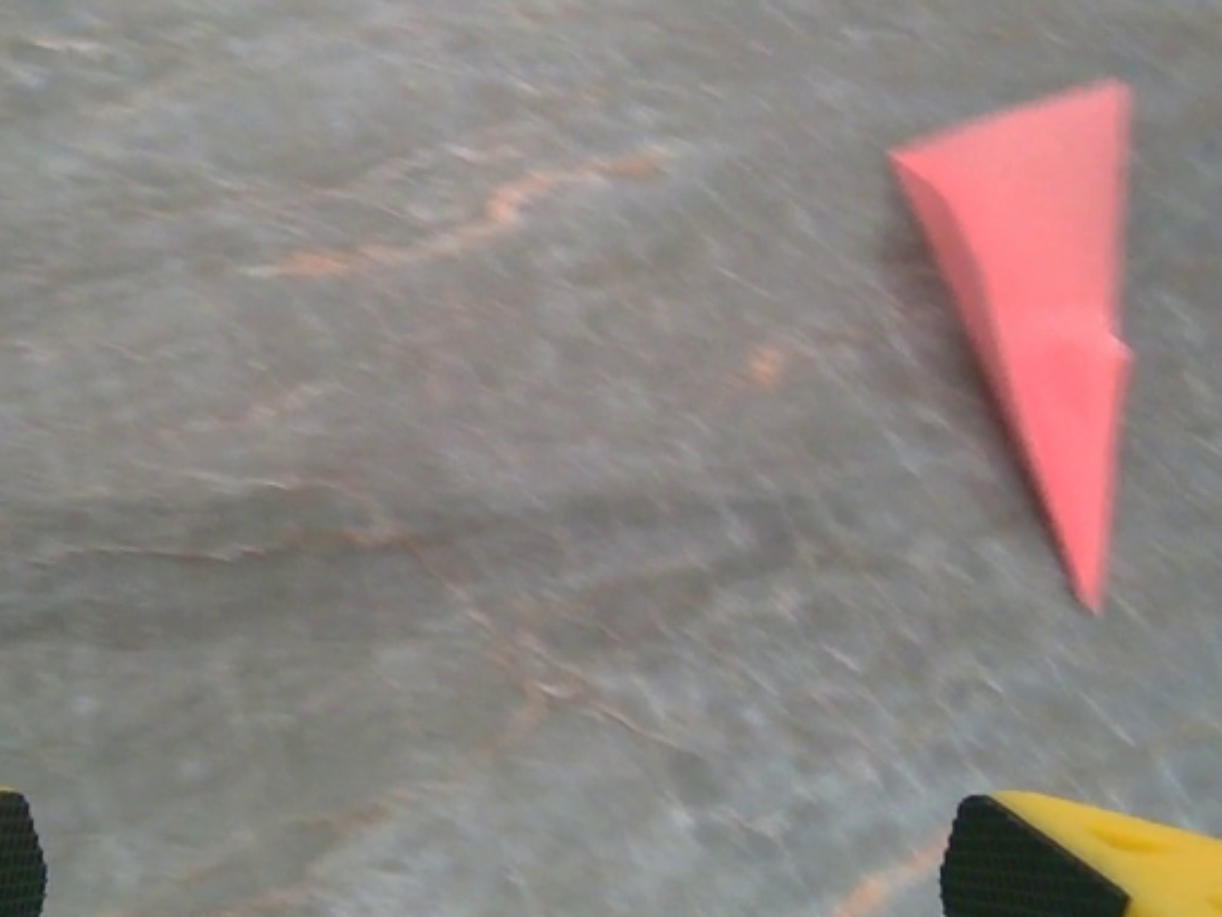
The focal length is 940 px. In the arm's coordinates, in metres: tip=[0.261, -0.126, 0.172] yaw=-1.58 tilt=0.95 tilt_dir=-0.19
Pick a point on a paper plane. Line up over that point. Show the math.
Paper plane: at (1013, 192)
Where the gripper would land: (342, 914)
Offset right in the image: about 0.272 m
Offset up in the image: about 0.289 m
Image right, in the arm's axes = (cos(yaw), sin(yaw)) = (cos(-1.58), sin(-1.58)) = (-0.009, -1.000)
Image up, in the arm's axes = (-sin(yaw), cos(yaw)) = (1.000, -0.009)
Move = offset right * image right + offset up * image up = 0.272 * (-0.009, -1.000) + 0.289 * (1.000, -0.009) = (0.287, -0.275) m
Goal = tip + move = (0.261, -0.126) + (0.287, -0.275) = (0.548, -0.401) m
Length of the move = sqrt(0.287^2 + (-0.275)^2) = 0.397 m
Lined up before the move (within 0.02 m)? 0.397 >= 0.02, so no
